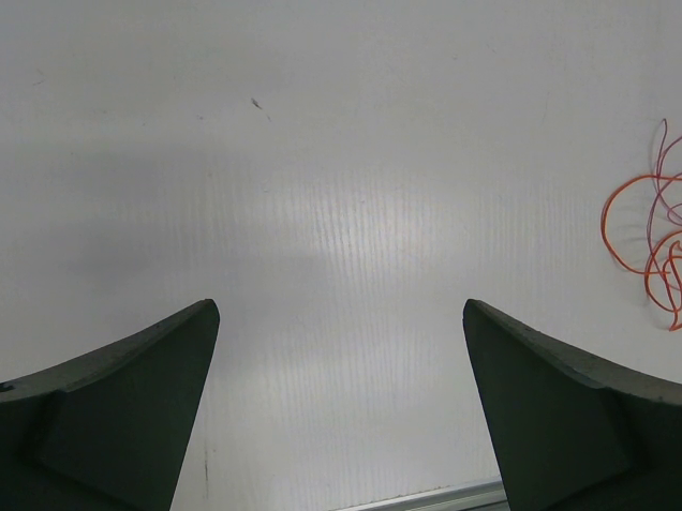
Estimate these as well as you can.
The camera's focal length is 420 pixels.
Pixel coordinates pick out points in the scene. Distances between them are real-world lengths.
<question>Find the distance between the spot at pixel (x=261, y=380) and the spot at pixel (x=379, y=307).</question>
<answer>8.9 centimeters</answer>
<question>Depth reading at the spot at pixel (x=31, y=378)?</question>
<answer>8.2 centimeters</answer>
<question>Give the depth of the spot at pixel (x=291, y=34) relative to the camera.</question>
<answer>25.3 centimeters</answer>
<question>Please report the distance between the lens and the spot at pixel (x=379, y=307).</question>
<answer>28.0 centimeters</answer>
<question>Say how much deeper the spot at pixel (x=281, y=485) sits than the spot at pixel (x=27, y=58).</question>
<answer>5.1 centimeters</answer>
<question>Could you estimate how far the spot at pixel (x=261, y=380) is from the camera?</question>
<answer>26.6 centimeters</answer>
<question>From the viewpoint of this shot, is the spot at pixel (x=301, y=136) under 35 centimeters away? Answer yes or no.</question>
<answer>Yes</answer>
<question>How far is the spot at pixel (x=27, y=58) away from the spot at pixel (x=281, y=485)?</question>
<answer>29.1 centimeters</answer>
